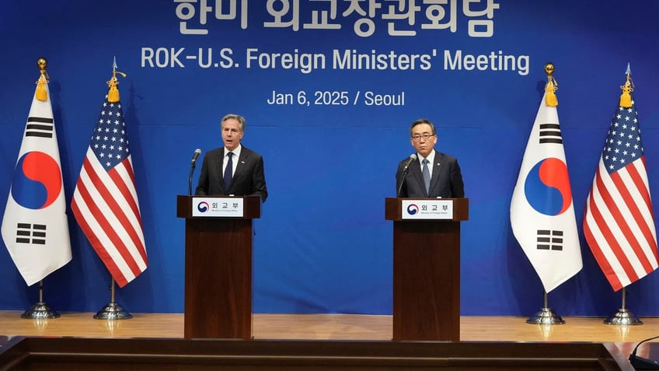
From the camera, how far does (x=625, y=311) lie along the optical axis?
1348 cm

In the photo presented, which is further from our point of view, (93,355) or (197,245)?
(197,245)

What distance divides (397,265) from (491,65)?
391cm

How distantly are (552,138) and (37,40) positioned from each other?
421 centimetres

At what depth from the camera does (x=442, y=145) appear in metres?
14.0

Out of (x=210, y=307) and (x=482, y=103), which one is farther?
(x=482, y=103)

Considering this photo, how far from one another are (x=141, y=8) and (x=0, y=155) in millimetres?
1646

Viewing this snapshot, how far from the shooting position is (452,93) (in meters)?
14.0

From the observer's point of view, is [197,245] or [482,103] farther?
[482,103]

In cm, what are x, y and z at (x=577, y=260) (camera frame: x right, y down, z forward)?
(191, 57, 1345)

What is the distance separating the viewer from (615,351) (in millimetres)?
6035

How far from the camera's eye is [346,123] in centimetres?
1404

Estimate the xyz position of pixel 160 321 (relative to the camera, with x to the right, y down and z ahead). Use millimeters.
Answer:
(-1287, 1035, 13297)

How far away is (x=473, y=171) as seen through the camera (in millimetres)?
14062

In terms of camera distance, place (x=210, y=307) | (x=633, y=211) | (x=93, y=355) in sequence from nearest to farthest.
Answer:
(x=93, y=355) → (x=210, y=307) → (x=633, y=211)

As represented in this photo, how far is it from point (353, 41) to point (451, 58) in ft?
2.61

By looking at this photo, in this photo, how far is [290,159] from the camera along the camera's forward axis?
46.3 feet

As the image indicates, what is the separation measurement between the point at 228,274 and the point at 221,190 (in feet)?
3.79

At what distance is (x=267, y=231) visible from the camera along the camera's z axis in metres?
14.1

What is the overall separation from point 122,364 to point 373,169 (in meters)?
7.45

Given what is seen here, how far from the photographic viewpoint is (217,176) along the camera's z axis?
11547mm

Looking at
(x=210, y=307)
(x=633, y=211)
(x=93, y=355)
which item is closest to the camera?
(x=93, y=355)

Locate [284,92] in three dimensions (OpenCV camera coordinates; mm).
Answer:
(-359, -744, 14055)
